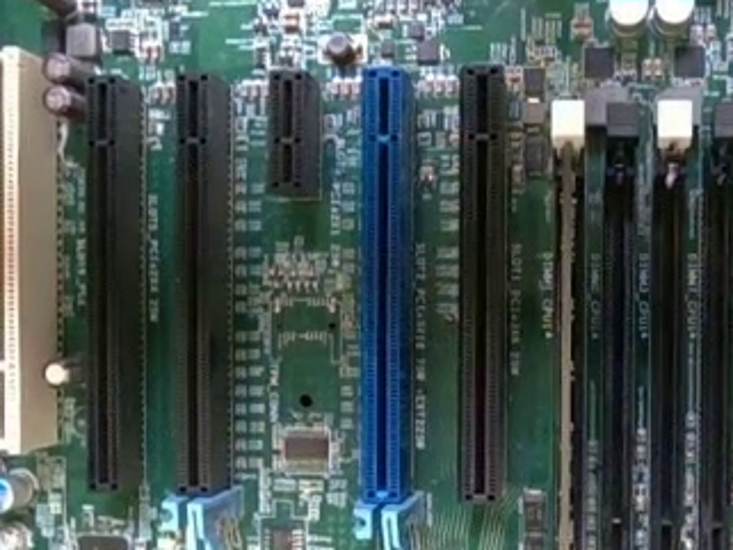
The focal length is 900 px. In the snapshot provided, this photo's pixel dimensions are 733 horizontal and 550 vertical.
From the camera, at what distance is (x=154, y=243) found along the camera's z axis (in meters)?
0.211

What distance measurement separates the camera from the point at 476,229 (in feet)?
0.614

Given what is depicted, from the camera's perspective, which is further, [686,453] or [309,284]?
[309,284]

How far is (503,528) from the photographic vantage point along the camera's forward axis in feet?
0.620

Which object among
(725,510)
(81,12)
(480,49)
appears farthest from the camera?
(81,12)

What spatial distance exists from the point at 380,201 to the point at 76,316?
0.076 m

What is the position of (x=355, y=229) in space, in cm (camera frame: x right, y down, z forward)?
(-0.2, -1.0, 20.1)

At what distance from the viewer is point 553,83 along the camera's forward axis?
0.628ft

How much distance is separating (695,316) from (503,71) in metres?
0.066

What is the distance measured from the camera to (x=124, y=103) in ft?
0.679

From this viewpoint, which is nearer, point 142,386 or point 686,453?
point 686,453

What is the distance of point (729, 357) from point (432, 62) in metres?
0.089

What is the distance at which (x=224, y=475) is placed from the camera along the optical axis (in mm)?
201

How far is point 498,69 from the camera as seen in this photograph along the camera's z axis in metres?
0.185

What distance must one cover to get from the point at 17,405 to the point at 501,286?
10.6 cm

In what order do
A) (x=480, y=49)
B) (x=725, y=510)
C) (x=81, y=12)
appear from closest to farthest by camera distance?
(x=725, y=510) < (x=480, y=49) < (x=81, y=12)

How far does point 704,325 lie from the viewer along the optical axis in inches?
7.00

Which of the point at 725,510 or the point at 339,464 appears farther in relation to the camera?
the point at 339,464

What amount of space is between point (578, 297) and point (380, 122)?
0.181 ft

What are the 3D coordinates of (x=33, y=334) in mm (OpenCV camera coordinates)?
(-71, 13, 207)

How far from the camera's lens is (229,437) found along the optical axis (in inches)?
8.03

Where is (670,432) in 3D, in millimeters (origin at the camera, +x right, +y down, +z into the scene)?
(63, 33, 178)

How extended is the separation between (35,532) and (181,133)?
9.8 cm
